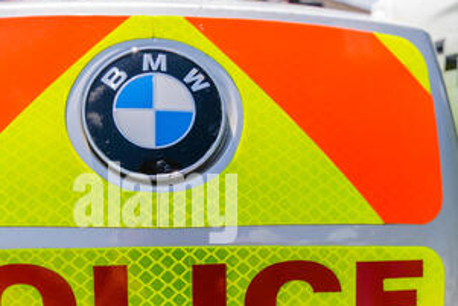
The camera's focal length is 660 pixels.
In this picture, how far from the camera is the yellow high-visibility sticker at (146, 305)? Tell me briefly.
Roughly 29.9 centimetres.
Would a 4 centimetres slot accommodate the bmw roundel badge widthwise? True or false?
False.
